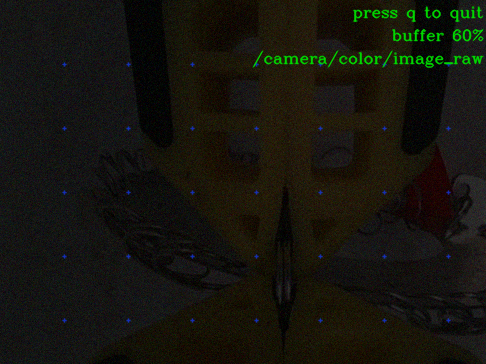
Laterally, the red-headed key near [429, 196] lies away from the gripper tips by 6.9 cm right.
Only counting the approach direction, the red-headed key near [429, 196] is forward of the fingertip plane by 12.6 cm.
